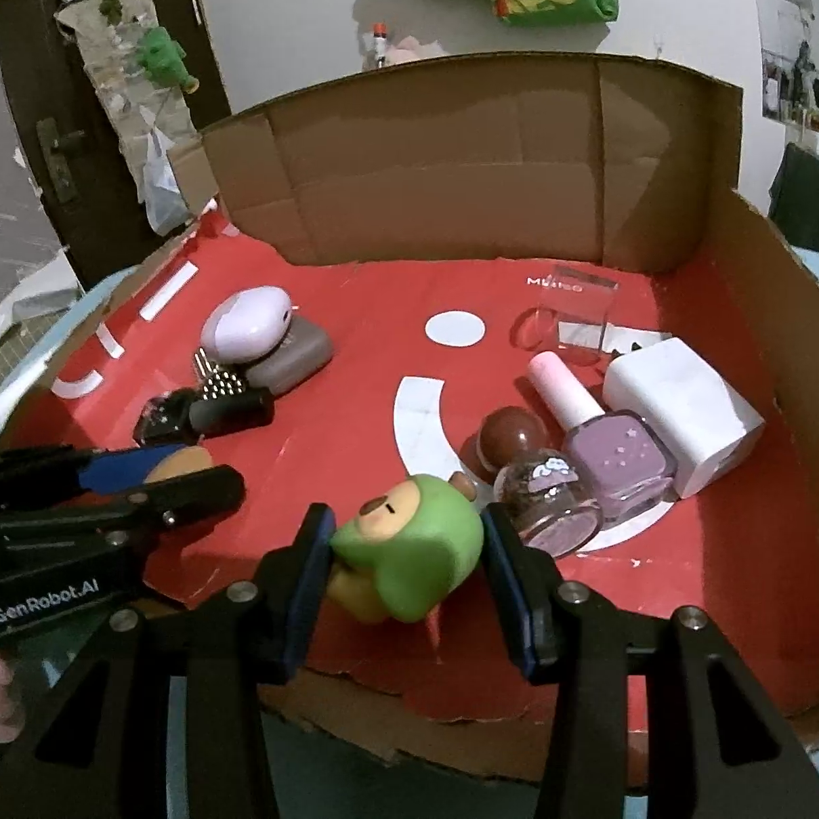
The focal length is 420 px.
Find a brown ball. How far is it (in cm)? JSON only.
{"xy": [505, 439], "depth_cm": 13.7}
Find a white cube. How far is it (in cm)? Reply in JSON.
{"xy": [681, 413], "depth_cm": 12.4}
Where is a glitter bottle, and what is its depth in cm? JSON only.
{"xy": [546, 493], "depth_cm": 11.2}
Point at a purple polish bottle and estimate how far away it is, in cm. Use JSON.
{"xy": [607, 446], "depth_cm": 12.9}
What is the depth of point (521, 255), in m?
0.252
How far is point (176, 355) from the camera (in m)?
0.235
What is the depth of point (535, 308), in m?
0.221
